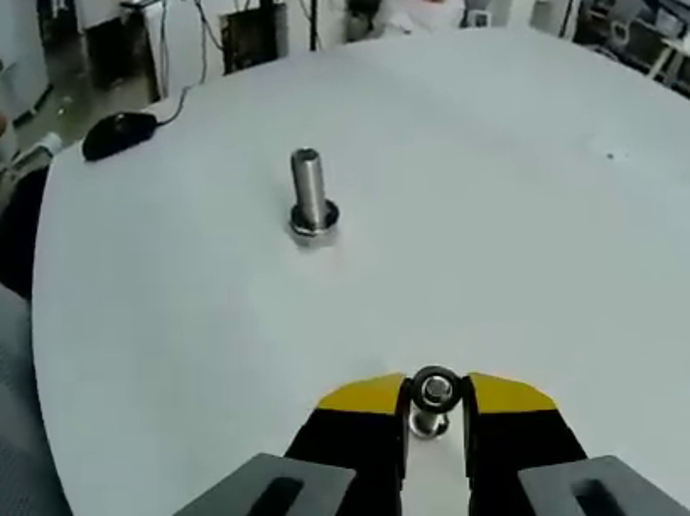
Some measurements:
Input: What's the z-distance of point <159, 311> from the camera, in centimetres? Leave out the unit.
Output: 22.0
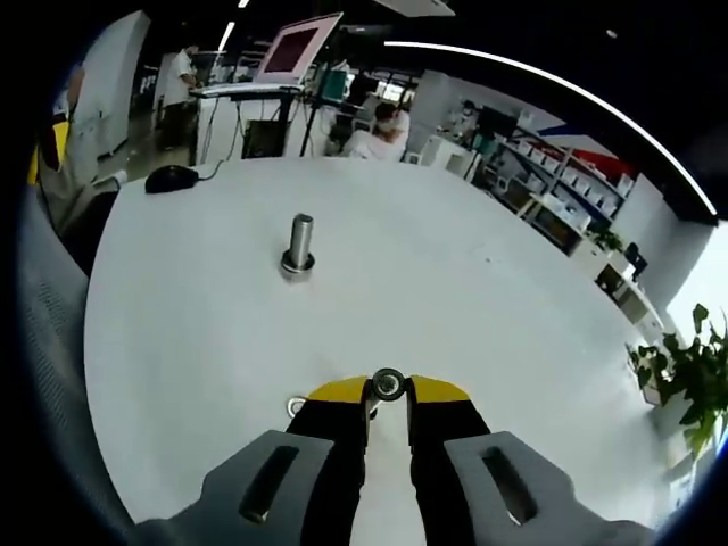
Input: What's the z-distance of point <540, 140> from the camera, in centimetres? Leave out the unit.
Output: 384.5
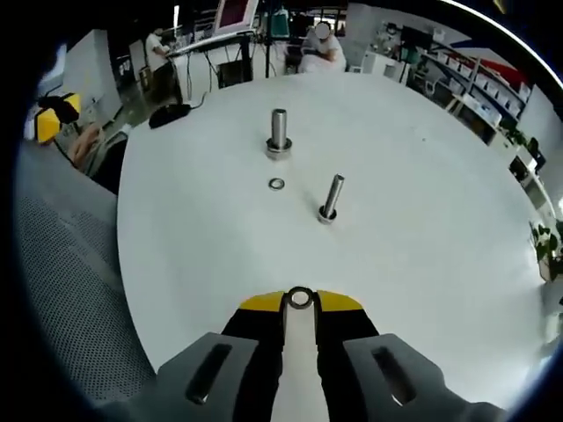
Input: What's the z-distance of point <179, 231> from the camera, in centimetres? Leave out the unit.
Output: 17.7
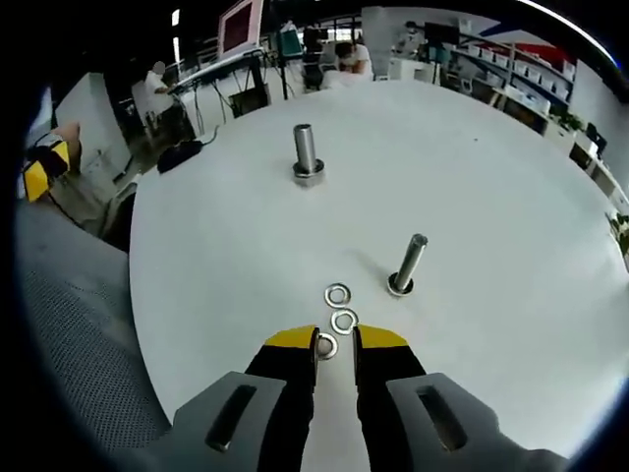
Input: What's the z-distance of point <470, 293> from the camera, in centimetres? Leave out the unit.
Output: 13.3
